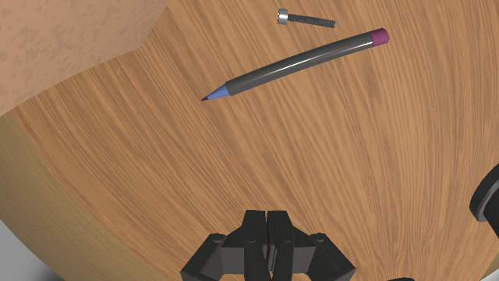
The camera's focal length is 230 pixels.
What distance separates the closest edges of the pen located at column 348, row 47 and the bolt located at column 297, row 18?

approximately 0.008 m

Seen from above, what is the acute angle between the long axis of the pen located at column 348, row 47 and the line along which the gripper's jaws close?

approximately 24 deg

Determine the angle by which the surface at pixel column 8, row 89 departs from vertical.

approximately 0 deg

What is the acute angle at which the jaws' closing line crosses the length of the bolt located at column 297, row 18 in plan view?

approximately 3 deg

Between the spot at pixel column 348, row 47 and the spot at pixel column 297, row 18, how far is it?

approximately 0.035 m

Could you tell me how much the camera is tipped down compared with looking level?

approximately 59 deg

